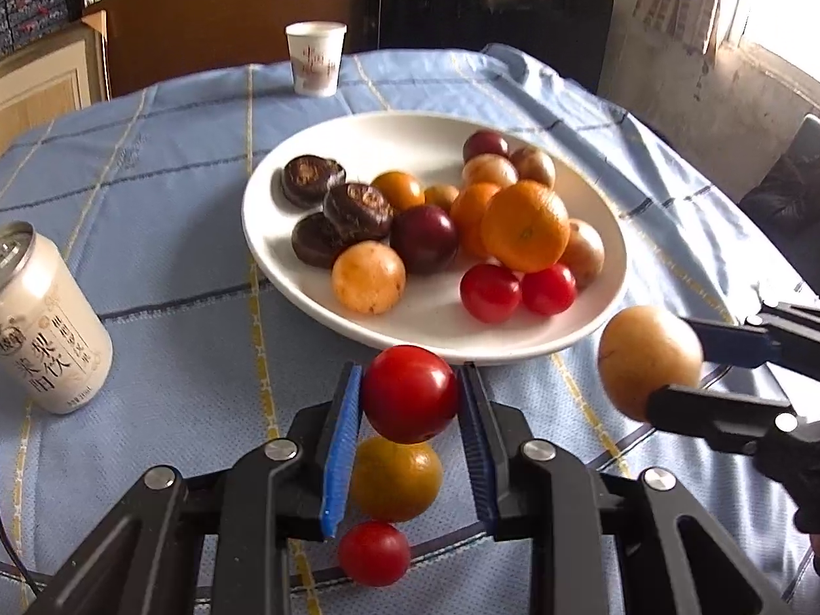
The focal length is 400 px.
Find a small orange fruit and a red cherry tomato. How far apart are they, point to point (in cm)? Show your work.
Small orange fruit: at (395, 478), depth: about 13.1 cm
Red cherry tomato: at (409, 393), depth: about 11.3 cm
Difference across the image: about 3.9 cm
Depth difference = 13.1 - 11.3 = 1.8 cm
Straight-line distance = sqrt(difference across the image^2 + depth difference^2) = sqrt(3.9^2 + 1.8^2) = 4.3 cm
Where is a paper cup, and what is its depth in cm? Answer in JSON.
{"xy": [314, 59], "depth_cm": 40.9}
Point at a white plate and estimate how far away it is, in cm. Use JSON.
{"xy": [414, 326], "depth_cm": 21.0}
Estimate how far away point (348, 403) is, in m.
0.101
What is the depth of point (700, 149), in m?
1.174
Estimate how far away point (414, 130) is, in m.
0.341
